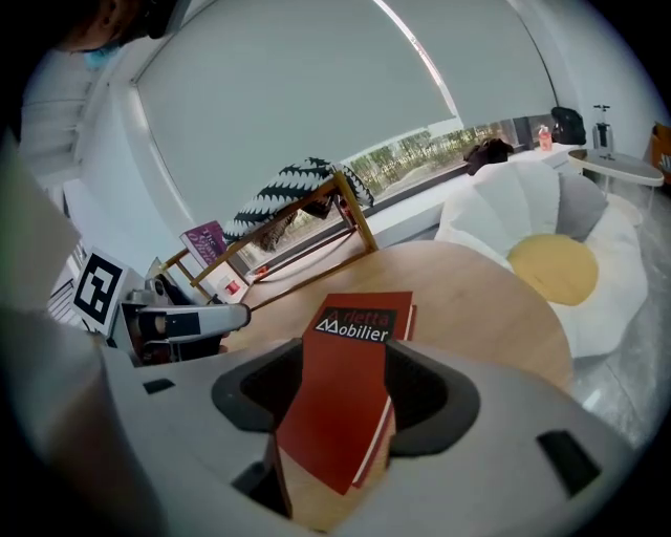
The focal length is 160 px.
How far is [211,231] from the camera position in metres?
0.547

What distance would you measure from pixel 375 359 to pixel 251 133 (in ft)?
3.492

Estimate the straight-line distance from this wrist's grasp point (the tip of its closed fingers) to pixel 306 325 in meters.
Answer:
0.244

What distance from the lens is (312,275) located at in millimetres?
563

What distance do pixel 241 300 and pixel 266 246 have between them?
28.5cm

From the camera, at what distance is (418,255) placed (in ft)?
1.108

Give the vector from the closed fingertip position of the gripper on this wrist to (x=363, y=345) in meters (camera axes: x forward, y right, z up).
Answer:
(0.083, 0.036, -0.053)

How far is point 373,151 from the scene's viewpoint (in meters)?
0.852

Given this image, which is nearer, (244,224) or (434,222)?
(244,224)

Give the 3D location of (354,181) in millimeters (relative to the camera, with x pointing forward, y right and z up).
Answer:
(428, 42, 236)

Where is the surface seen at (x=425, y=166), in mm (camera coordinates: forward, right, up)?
(893, 568, 654)

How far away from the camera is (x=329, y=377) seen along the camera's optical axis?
173 mm

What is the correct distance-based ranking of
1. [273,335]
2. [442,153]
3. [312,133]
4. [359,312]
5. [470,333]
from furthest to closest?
[442,153]
[312,133]
[273,335]
[359,312]
[470,333]

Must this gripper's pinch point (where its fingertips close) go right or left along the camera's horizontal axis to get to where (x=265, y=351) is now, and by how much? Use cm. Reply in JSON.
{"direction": "left", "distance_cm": 3.2}

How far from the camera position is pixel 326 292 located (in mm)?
399

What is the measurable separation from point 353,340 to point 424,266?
0.673 ft

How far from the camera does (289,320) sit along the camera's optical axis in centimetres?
37.3

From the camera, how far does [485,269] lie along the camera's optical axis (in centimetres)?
21.3

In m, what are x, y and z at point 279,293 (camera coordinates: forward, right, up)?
(0.550, -0.223, -0.109)

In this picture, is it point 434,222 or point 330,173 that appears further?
point 434,222

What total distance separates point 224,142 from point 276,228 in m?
0.626

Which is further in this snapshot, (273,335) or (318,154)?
(318,154)

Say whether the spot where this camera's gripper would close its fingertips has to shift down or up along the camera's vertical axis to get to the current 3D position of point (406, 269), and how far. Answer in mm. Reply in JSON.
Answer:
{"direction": "up", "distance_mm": 41}

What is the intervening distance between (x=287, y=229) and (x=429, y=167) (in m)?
1.085

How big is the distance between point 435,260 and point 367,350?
0.229m

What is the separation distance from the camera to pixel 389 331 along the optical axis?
0.187 metres

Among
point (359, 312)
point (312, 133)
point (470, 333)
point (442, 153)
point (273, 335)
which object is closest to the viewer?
point (470, 333)
